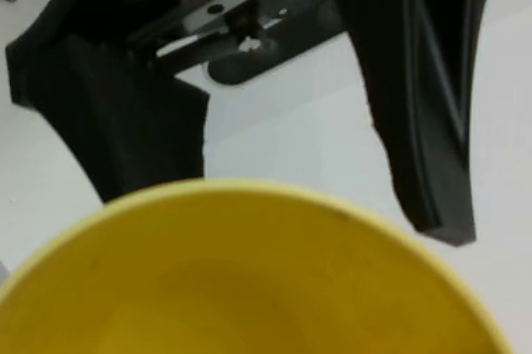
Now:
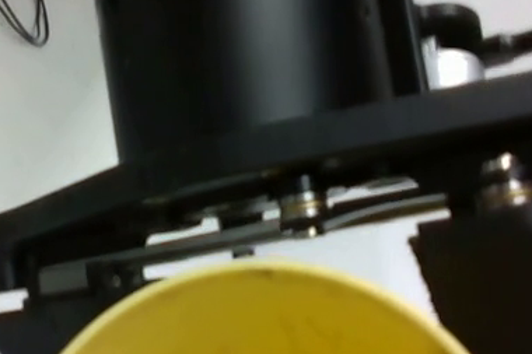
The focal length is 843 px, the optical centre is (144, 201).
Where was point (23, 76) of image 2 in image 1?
out of view
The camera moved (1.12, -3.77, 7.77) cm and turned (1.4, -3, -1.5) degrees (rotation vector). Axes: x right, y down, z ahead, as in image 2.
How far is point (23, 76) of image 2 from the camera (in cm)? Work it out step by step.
Same point in image 1: out of view, so can't triangulate
Depth by eye ≈ 72.2 cm
